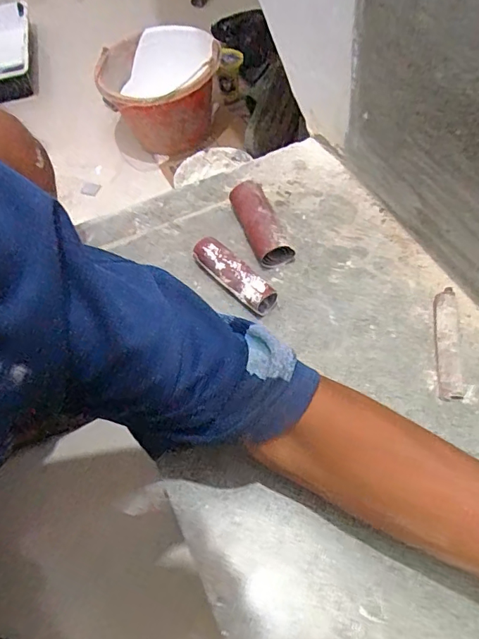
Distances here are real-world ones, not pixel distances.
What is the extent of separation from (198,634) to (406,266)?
47.8 centimetres

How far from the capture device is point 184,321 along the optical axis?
0.273m

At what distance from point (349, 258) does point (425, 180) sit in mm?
100

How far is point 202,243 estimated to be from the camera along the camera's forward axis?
0.475 metres

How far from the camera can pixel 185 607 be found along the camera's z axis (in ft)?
1.844

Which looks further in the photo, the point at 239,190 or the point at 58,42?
the point at 58,42

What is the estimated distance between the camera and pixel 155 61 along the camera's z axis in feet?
3.275

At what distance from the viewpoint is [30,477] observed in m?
0.616

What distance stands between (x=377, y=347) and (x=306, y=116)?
1.090 ft

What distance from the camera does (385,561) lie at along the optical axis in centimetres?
31.9

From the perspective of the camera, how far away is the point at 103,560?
1.927 feet

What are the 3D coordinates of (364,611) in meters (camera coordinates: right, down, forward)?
(0.081, 0.189, 0.303)

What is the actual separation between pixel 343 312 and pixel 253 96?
752 millimetres

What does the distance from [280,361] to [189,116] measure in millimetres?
875

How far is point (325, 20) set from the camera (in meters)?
0.490

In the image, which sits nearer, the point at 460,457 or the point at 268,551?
the point at 460,457

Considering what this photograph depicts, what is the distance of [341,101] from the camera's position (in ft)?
1.680

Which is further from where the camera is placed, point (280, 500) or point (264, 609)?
point (280, 500)

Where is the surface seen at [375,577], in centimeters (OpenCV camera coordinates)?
(9.1, 17.3, 31.4)

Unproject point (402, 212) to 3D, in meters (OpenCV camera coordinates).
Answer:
(0.169, -0.110, 0.484)

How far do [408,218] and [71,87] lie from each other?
5.625ft

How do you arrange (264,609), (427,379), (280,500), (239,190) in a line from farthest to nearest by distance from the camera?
(239,190)
(427,379)
(280,500)
(264,609)

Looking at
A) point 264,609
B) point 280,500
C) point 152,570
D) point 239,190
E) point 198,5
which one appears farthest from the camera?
point 198,5
